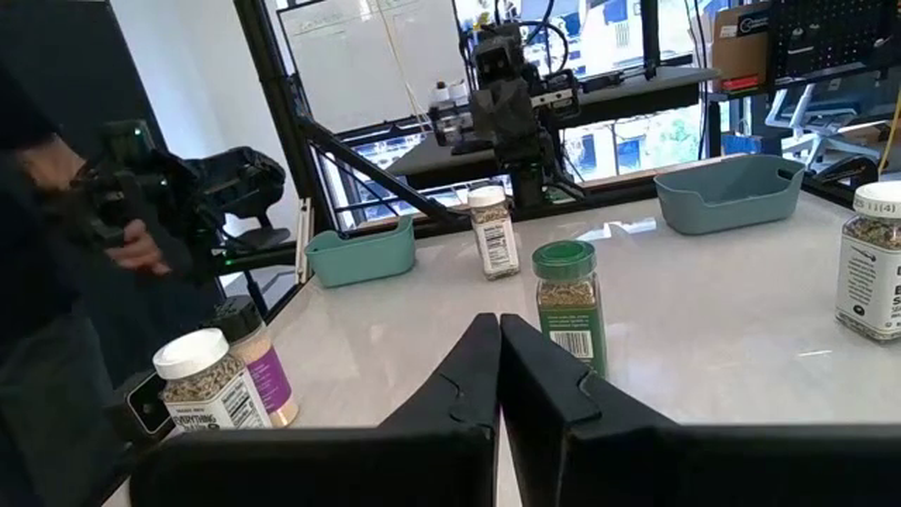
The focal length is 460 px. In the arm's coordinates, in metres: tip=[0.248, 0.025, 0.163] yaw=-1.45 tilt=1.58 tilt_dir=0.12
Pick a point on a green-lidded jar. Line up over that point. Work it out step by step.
Green-lidded jar: pixel (565, 261)
Going straight down, the gripper lands: below the picture
Gap right in the picture ≈ 0.048 m
Gap up in the picture ≈ 0.195 m
Picture right, in the arm's axes = (cos(yaw), sin(yaw)) = (cos(-1.45), sin(-1.45)) = (0.121, -0.993)
Picture up, in the arm's axes = (-sin(yaw), cos(yaw)) = (0.993, 0.121)
Move = gap right × picture right + gap up × picture up = 0.048 × (0.121, -0.993) + 0.195 × (0.993, 0.121) = (0.199, -0.024) m
Goal = tip + move = (0.248, 0.025) + (0.199, -0.024) = (0.447, 0.001) m
Distance to move = √(0.199² + (-0.024)²) = 0.200 m
Lined up before moving (within 0.02 m)? 0.200 ≥ 0.02, so no
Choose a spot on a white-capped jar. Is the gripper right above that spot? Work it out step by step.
White-capped jar: pixel (867, 300)
Going straight down, the gripper lands: below the picture
Gap right in the picture ≈ 0.256 m
Gap up in the picture ≈ 0.196 m
Picture right, in the arm's axes = (cos(yaw), sin(yaw)) = (cos(-1.45), sin(-1.45)) = (0.121, -0.993)
Picture up, in the arm's axes = (-sin(yaw), cos(yaw)) = (0.993, 0.121)
Move = gap right × picture right + gap up × picture up = 0.256 × (0.121, -0.993) + 0.196 × (0.993, 0.121) = (0.226, -0.230) m
Goal = tip + move = (0.248, 0.025) + (0.226, -0.230) = (0.474, -0.205) m
Distance to move = √(0.226² + (-0.230)²) = 0.322 m
Lined up (within 0.02 m)? 0.322 ≥ 0.02, so no
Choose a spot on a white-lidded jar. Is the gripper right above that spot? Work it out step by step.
White-lidded jar: pixel (211, 396)
Going straight down, the gripper lands: below the picture
Gap right in the picture ≈ -0.203 m
Gap up in the picture ≈ 0.159 m
Picture right, in the arm's axes = (cos(yaw), sin(yaw)) = (cos(-1.45), sin(-1.45)) = (0.121, -0.993)
Picture up, in the arm's axes = (-sin(yaw), cos(yaw)) = (0.993, 0.121)
Move = gap right × picture right + gap up × picture up = -0.203 × (0.121, -0.993) + 0.159 × (0.993, 0.121) = (0.133, 0.221) m
Goal = tip + move = (0.248, 0.025) + (0.133, 0.221) = (0.381, 0.246) m
Distance to move = √(0.133² + 0.221²) = 0.258 m
Lined up (within 0.02 m)? 0.258 ≥ 0.02, so no
